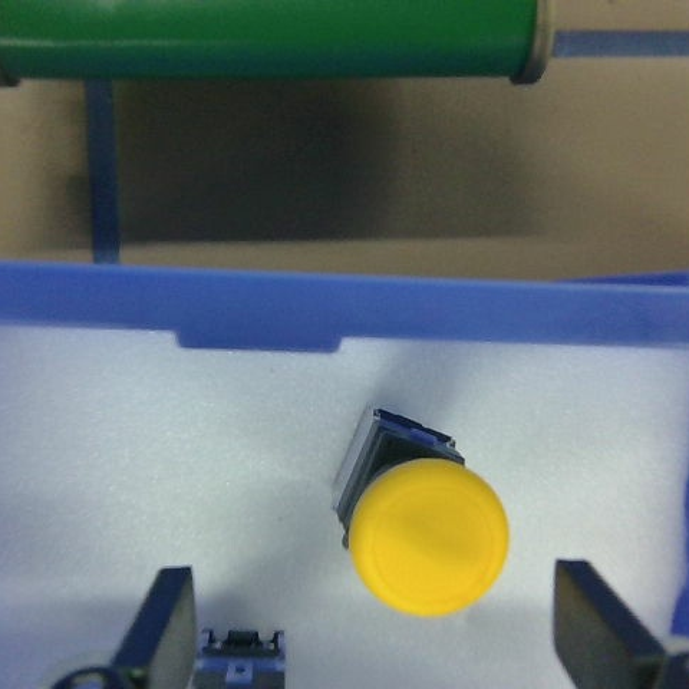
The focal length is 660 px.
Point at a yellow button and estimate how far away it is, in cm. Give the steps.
Location: (428, 544)
Opposite edges: (349, 537), (508, 537)
Size in the image = 508 - 349 = 159 px
Physical size ≈ 3.9 cm
Depth = focal length × physical size / size in the image = 660 × 3.9 / 159 = 16.2 cm
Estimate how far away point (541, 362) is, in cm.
23.5
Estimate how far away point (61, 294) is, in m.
0.118
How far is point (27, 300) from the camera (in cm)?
11.8
